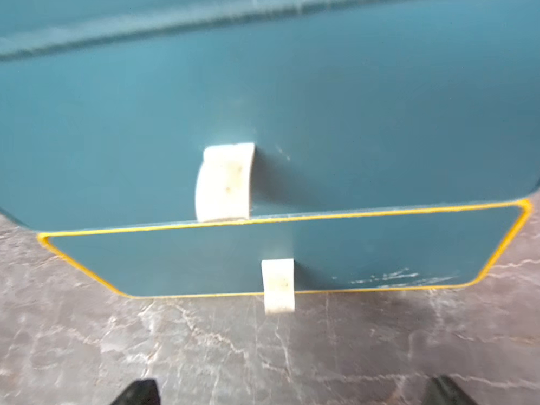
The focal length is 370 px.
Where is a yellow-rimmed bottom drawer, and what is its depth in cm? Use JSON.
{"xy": [363, 257], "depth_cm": 15.4}
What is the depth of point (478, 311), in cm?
17.5
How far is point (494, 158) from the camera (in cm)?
10.0
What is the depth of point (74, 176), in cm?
11.1
